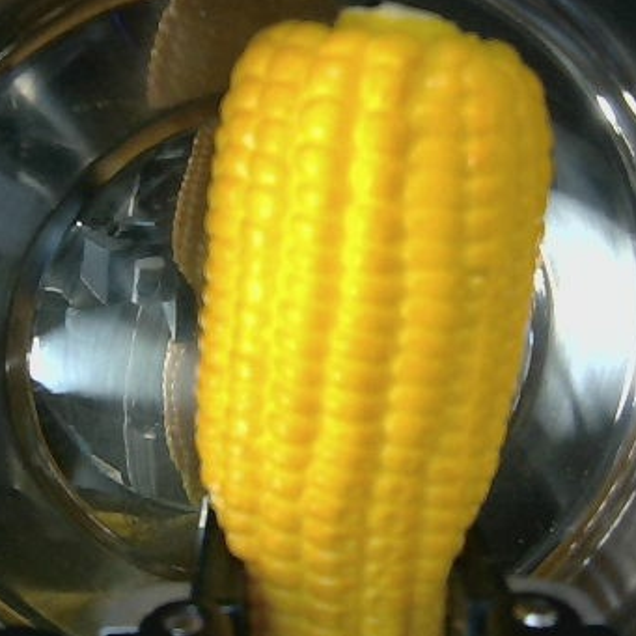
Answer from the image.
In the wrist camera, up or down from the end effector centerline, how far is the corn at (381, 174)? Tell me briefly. Offset is 7.0 centimetres up.
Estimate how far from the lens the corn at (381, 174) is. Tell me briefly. Close to 11.6 centimetres.
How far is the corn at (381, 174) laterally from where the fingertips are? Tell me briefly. Around 0.3 centimetres right.
